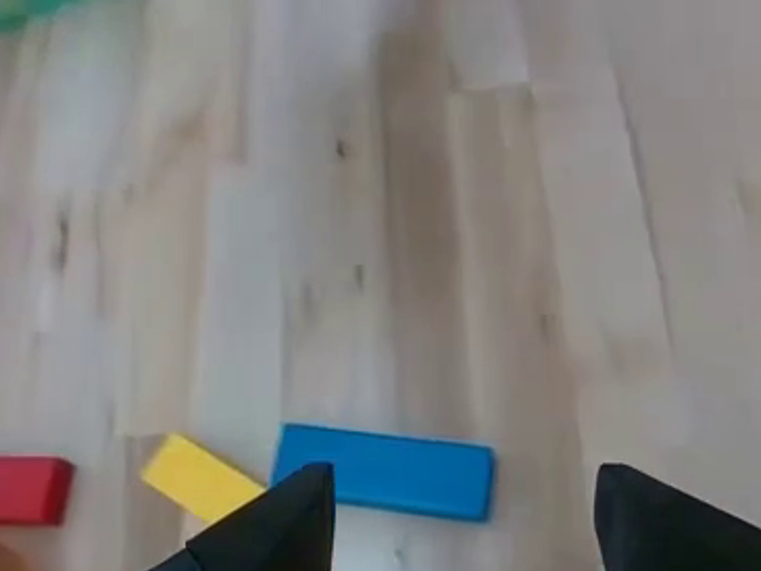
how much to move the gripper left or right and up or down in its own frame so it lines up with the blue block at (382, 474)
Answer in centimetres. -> It's 2.1 centimetres left and 7.5 centimetres down.
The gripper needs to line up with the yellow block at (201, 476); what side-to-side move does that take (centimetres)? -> That's 9.9 centimetres left.
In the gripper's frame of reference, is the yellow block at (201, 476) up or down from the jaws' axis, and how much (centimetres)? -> The gripper should go 8.1 centimetres down.
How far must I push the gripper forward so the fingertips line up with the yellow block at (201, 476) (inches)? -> 6.2 inches in the pointing direction.
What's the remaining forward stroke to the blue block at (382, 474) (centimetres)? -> Approx. 15.0 centimetres.
